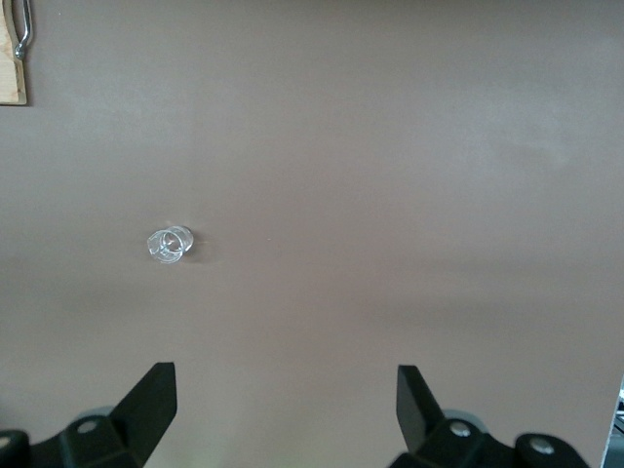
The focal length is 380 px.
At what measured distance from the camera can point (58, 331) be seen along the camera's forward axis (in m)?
0.609

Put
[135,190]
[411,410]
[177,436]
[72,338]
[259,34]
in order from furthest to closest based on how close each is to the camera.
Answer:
[177,436] > [72,338] > [135,190] > [259,34] > [411,410]

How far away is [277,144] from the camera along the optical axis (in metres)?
0.567

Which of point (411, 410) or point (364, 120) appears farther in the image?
point (364, 120)

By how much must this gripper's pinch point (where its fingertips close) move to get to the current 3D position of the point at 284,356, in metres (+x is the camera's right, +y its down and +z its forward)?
(-0.040, 0.143, 0.468)

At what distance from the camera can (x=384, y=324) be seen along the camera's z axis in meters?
0.628

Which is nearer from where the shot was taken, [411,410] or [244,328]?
[411,410]

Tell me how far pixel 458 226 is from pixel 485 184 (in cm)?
7.6

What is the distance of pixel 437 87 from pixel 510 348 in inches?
17.80

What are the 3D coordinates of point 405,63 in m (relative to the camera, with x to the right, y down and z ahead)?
(0.133, -0.253, 0.552)

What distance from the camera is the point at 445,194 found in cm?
59.1

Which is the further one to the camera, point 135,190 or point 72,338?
point 72,338

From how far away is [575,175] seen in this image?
592 millimetres

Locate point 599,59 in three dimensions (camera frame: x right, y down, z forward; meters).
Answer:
(0.426, -0.263, 0.561)

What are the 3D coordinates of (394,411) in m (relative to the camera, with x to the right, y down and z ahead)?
(0.140, 0.310, 0.661)

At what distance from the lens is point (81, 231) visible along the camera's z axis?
1.903ft

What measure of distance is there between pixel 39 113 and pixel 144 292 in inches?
12.01

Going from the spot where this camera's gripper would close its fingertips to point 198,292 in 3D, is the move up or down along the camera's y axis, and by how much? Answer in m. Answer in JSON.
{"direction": "down", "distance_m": 0.032}

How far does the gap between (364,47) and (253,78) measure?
16.6 cm

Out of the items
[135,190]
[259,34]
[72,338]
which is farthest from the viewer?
[72,338]

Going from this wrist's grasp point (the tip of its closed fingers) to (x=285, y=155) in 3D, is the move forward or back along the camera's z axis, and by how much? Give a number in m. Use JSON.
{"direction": "forward", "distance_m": 0.406}

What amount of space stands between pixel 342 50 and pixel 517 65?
0.262 meters

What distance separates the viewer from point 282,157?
0.570 m

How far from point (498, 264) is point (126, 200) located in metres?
0.600

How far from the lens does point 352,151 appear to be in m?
0.573

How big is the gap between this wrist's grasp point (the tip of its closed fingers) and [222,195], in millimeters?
450

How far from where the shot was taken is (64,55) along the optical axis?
532 mm
